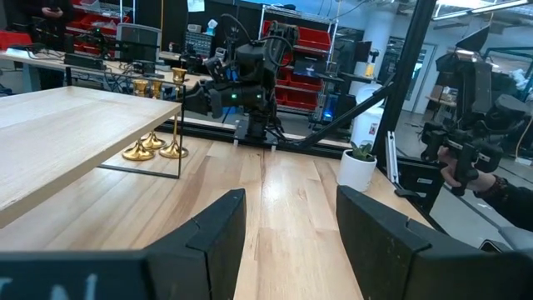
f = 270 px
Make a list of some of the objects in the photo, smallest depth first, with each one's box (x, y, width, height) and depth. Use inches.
- gold candlestick: [122, 79, 33, 82], 22.9 in
- potted plant: [337, 142, 39, 50], 23.2 in
- gold candlestick: [142, 81, 25, 69], 25.2 in
- red plastic bin: [83, 44, 17, 11], 94.5 in
- computer monitor: [115, 22, 47, 40], 113.0 in
- red plastic bin: [81, 14, 48, 21], 140.9 in
- computer monitor: [354, 41, 18, 21], 172.4 in
- computer monitor: [293, 57, 33, 21], 178.4 in
- red plastic bin: [288, 74, 34, 18], 181.6 in
- red plastic bin: [285, 90, 32, 20], 186.5 in

